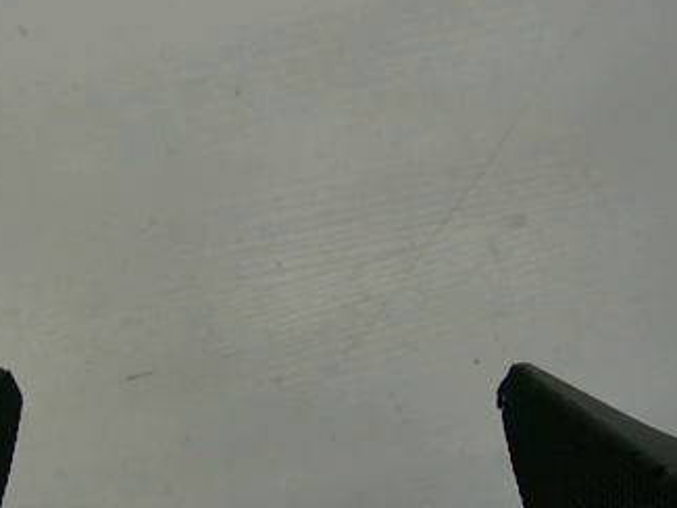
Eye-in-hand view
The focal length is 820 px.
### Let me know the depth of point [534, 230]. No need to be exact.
12 inches.

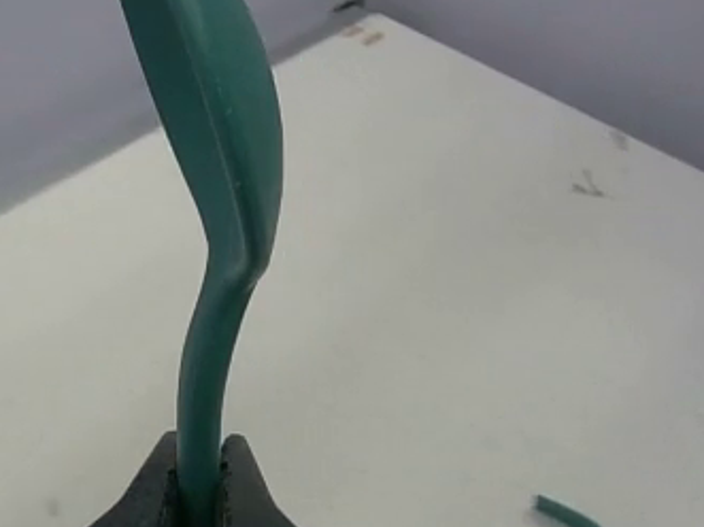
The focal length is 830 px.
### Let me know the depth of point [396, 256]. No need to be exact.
22 inches.

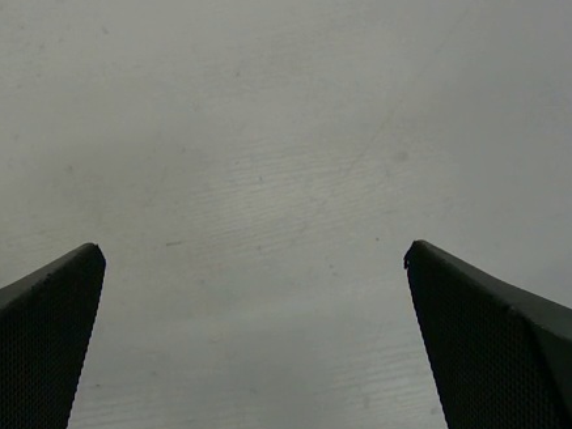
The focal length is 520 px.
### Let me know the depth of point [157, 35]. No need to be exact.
13 inches.

